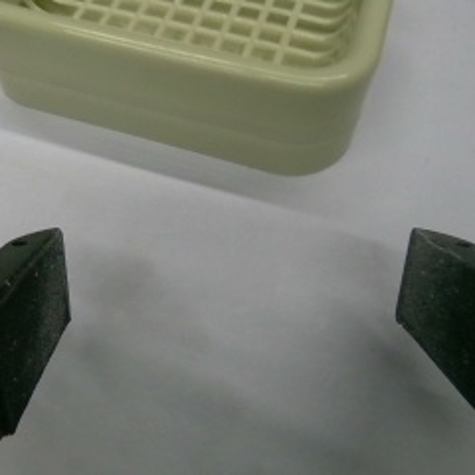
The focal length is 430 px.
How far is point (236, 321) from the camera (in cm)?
10.9
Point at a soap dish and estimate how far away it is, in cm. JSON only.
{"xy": [228, 78], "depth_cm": 10.7}
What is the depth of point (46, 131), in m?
0.14
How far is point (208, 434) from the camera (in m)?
0.10
